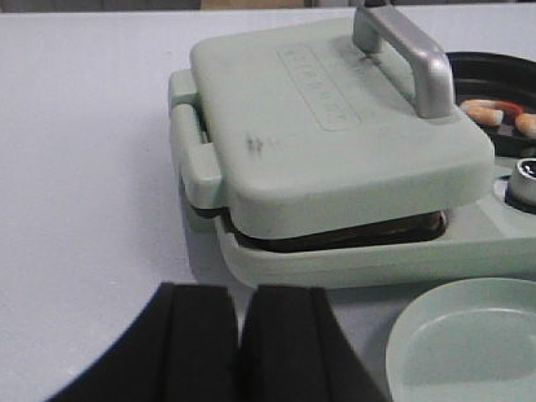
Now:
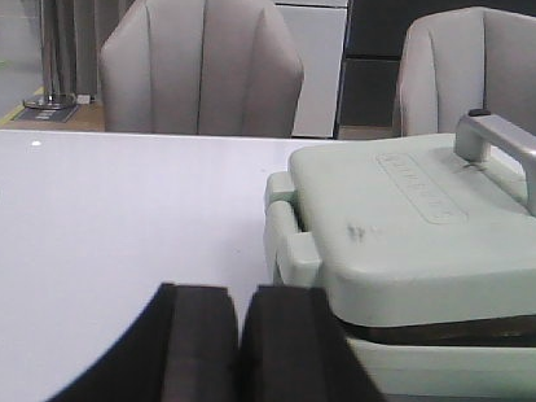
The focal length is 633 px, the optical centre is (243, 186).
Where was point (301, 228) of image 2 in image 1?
[204, 136]
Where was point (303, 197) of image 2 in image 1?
[205, 101]
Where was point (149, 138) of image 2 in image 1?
[45, 18]
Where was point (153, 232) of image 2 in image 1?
[57, 134]
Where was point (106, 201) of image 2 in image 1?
[4, 100]
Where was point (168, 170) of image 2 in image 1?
[69, 57]
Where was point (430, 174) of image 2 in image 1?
[328, 70]
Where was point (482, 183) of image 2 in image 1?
[376, 79]
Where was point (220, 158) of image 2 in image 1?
[124, 39]
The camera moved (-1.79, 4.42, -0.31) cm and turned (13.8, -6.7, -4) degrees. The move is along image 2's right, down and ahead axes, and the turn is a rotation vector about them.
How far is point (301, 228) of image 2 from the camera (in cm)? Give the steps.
Same point in image 1: (204, 136)
Lens distortion: small
Without the rotation = (204, 136) rotated by (-13.8, 6.7, 4) degrees = (277, 289)
Shift in y = 289 - 228 = 61 px
Pixels from centre = 289 - 186 = 103 px
Depth = (focal length * move down - pixels from centre * move ahead) / shift = (633 * 4.42 - 103 * (-0.31)) / 61 = (2797.86 - (-31.93)) / 61 = 2829.79 / 61 = 46.4 cm
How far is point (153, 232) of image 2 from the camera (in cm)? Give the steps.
Same point in image 1: (57, 134)
Lens distortion: small
Without the rotation = (57, 134) rotated by (-13.8, 6.7, 4) degrees = (133, 277)
Shift in y = 277 - 232 = 45 px
Pixels from centre = 277 - 186 = 91 px
Depth = (focal length * move down - pixels from centre * move ahead) / shift = (633 * 4.42 - 91 * (-0.31)) / 45 = (2797.86 - (-28.21)) / 45 = 2826.07 / 45 = 62.8 cm
